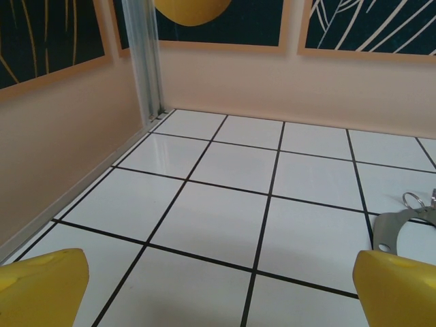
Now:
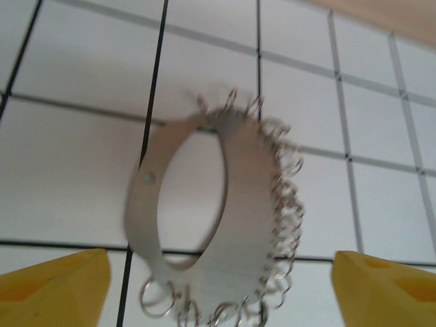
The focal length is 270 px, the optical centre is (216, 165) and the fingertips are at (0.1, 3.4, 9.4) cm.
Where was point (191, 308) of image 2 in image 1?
out of view
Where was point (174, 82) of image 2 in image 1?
[377, 190]
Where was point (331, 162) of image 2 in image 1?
out of view
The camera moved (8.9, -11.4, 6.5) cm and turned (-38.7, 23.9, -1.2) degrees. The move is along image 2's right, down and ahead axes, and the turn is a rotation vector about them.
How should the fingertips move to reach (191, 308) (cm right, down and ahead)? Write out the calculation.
Match in image 1: out of view, so can't triangulate
Depth ~ 18.6 cm
Right of the camera ~ -1.7 cm
Down from the camera ~ 10.0 cm
Offset = (right, down, depth) - fingertips = (-1.7, 10.0, 18.6) - (0.1, 3.4, 9.4) = (-1.8, 6.6, 9.2) cm
If I closed now, would that point be between the fingertips? no
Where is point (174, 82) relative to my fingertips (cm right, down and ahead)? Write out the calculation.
Match in image 1: (377, 190)
Lens distortion: small
Corrected for the turn = (377, 190) rotated by (38.7, -23.9, 1.2) degrees = (261, -1)
Parallax in x = 261 - 174 = 87 px
Pixels from centre = 261 - 216 = 45 px
Depth = (focal length * move right - pixels from centre * move ahead) / parallax = (270 * 8.9 - 45 * 6.5) / 87 = (2403 - 292.5) / 87 = 2110.5 / 87 = 24.3 cm
Right of the camera = (x - centre x) * depth / focal length = (174 - 216) * 24.3 / 270 = -3.8 cm
Down from the camera = (y - centre y) * depth / focal length = (82 - 165) * 24.3 / 270 = -7.5 cm
Offset = (right, down, depth) - fingertips = (-3.8, -7.5, 24.3) - (0.1, 3.4, 9.4) = (-3.9, -10.9, 14.9) cm
If I closed now, would that point be between the fingertips? no
